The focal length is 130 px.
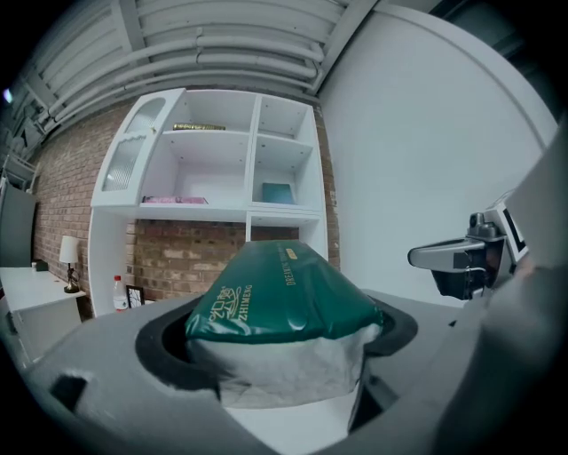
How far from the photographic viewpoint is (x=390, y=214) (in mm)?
540

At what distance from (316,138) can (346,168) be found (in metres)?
0.370

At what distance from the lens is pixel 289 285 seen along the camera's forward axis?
83 mm

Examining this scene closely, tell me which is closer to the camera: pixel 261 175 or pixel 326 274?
pixel 326 274

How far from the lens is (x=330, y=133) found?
37.60 inches

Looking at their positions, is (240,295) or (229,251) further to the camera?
(229,251)

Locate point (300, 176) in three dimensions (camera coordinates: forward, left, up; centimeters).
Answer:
(68.8, -8.6, 26.9)

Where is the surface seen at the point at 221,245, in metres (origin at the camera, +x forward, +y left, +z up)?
(0.675, 0.337, -0.102)

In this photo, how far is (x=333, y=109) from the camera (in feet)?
2.917

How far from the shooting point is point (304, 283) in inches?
3.25

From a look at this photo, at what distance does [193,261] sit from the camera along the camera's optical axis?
623 millimetres

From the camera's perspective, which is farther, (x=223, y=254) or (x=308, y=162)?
(x=223, y=254)

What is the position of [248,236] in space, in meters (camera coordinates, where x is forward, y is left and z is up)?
(0.418, 0.116, -0.032)

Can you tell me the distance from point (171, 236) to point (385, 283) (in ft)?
3.732

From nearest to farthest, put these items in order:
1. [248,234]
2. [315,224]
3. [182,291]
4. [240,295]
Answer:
1. [240,295]
2. [248,234]
3. [315,224]
4. [182,291]

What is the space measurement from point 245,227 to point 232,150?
396 mm

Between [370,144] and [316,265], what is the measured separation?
0.856 meters

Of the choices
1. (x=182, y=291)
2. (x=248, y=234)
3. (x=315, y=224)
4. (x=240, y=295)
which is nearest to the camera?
(x=240, y=295)

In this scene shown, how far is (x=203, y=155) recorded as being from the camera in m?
0.559

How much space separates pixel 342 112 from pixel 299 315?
1260 millimetres

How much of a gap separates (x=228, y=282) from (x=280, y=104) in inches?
33.76

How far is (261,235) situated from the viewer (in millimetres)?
737

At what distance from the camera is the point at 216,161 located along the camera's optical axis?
0.623 m
